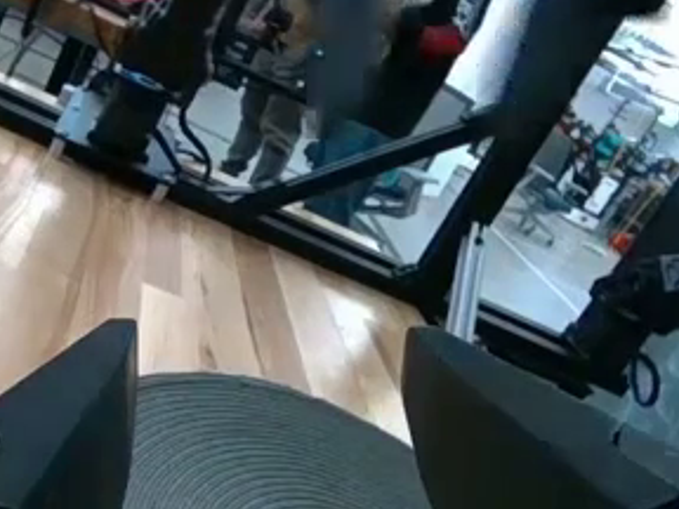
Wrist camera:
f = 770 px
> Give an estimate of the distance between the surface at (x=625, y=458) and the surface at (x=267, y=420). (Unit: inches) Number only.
16
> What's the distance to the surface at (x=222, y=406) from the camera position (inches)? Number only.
18
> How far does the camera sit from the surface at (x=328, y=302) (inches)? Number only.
29
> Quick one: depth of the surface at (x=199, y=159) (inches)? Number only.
31
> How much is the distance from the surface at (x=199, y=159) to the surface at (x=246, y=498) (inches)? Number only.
18
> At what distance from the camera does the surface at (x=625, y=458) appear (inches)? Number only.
3
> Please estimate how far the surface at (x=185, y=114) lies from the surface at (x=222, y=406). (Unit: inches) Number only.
16
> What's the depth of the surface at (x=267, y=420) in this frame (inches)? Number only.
19
